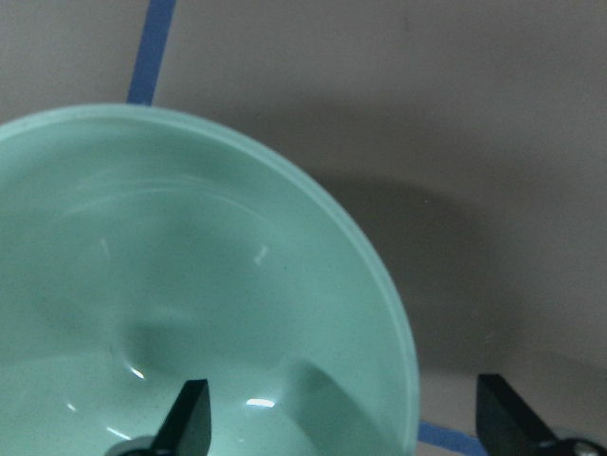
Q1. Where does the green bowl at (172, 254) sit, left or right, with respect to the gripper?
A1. Left.

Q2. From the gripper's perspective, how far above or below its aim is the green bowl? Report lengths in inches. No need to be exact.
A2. 2in up.

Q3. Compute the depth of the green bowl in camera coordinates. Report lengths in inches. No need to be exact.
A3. 7in.

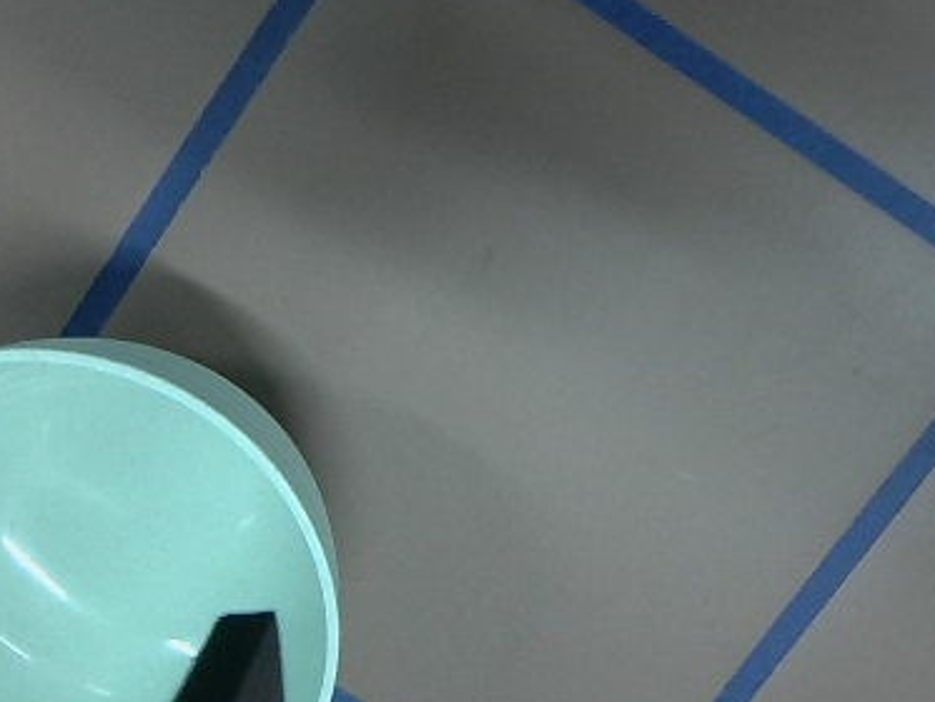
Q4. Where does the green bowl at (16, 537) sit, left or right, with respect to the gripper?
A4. Left.

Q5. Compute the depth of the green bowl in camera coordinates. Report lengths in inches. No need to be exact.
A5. 14in.

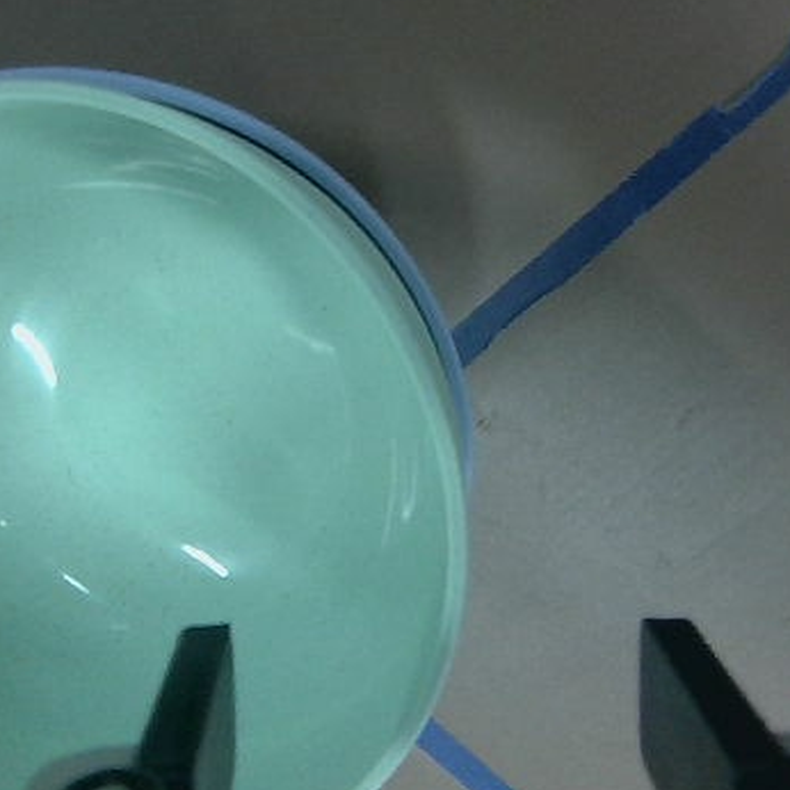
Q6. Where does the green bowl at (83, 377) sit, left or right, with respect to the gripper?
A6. Left.

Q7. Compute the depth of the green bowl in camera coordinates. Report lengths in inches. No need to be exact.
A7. 10in.

